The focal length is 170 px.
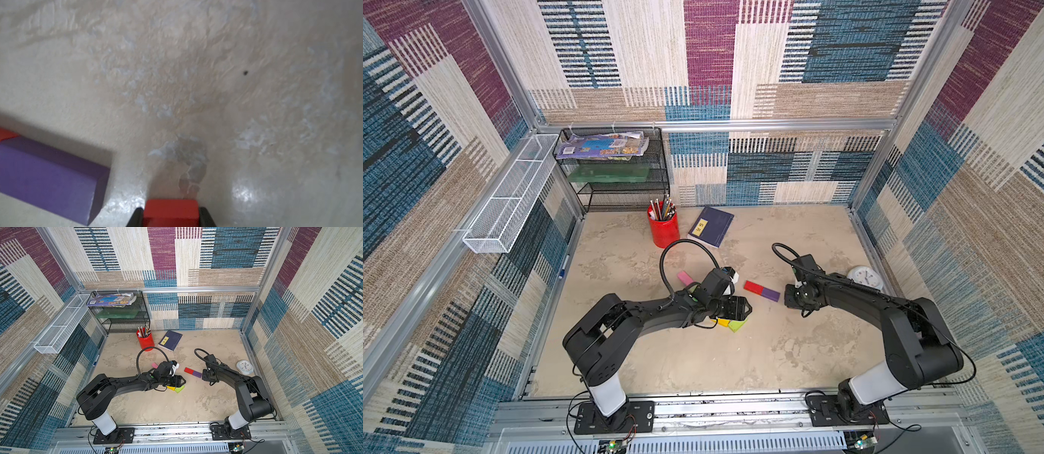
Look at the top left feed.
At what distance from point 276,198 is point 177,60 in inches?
3.62

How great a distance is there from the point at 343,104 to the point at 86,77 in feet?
0.46

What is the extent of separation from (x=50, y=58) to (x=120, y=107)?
0.163ft

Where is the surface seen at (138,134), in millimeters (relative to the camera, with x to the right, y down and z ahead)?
(-26, 12, 97)

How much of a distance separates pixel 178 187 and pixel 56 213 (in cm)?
7.2

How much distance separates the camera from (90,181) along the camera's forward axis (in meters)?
0.09

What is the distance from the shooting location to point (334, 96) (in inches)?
3.55

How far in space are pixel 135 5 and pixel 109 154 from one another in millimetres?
79

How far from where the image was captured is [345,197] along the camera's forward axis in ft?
0.31

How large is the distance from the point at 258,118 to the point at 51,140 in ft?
0.41

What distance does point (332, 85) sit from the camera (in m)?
0.09

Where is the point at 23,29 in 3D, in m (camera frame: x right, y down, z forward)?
(-0.093, -0.046, 0.095)

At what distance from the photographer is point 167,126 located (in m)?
0.10

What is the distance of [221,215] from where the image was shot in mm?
98

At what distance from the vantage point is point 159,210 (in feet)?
0.29

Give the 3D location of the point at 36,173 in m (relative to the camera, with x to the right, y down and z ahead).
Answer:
(-0.082, 0.032, 0.087)

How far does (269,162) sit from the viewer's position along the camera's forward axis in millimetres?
94

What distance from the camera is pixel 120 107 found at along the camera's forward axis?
0.10 metres
